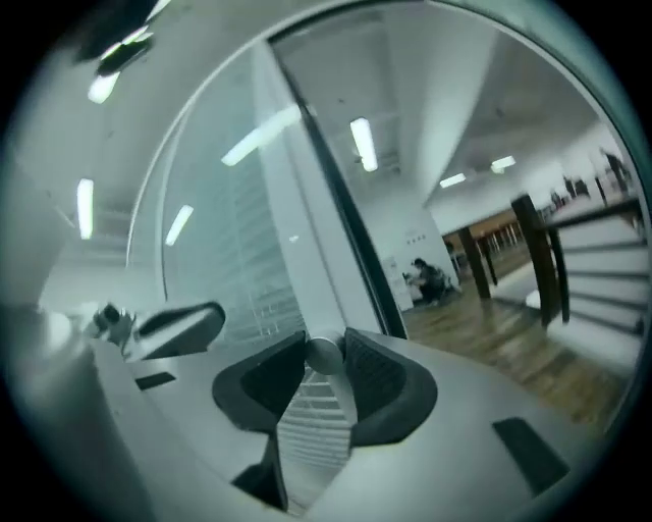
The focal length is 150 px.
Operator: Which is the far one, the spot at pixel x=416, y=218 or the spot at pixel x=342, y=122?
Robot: The spot at pixel x=416, y=218
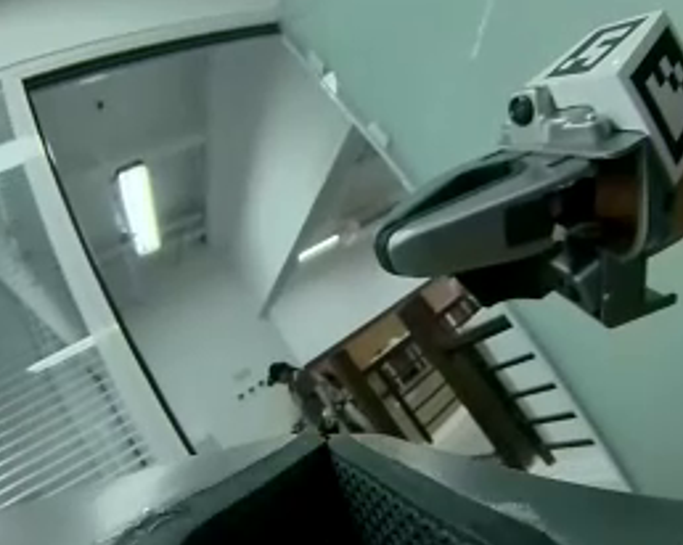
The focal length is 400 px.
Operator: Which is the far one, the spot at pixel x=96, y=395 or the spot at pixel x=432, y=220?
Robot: The spot at pixel x=96, y=395
